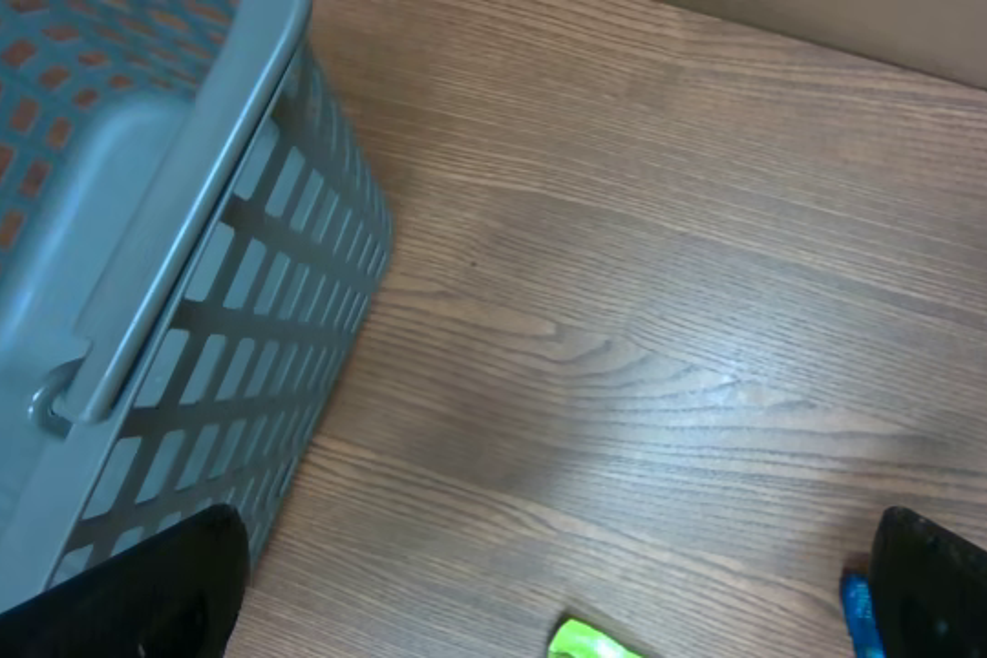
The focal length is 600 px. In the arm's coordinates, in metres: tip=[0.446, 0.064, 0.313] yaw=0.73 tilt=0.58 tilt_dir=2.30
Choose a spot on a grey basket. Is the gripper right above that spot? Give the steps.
Grey basket: pixel (178, 225)
Where the gripper would land: (545, 434)
Error right in the picture ~ -0.094 m
Error up in the picture ~ 0.066 m
Picture right, in the arm's axes = (cos(yaw), sin(yaw)) = (cos(0.73), sin(0.73)) = (0.745, 0.667)
Picture up, in the arm's axes = (-sin(yaw), cos(yaw)) = (-0.667, 0.745)
Move = error right * picture right + error up * picture up = -0.094 * (0.745, 0.667) + 0.066 * (-0.667, 0.745) = (-0.114, -0.014) m
Target = tip + move = (0.446, 0.064) + (-0.114, -0.014) = (0.332, 0.050) m
Length of the move = sqrt((-0.114)**2 + (-0.014)**2) = 0.115 m
Lined up (within 0.02 m)? 0.115 >= 0.02, so no
